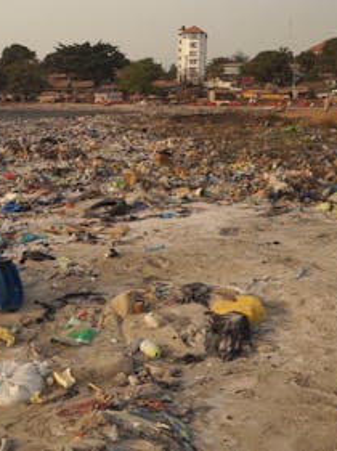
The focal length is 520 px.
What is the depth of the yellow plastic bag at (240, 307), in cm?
363.7
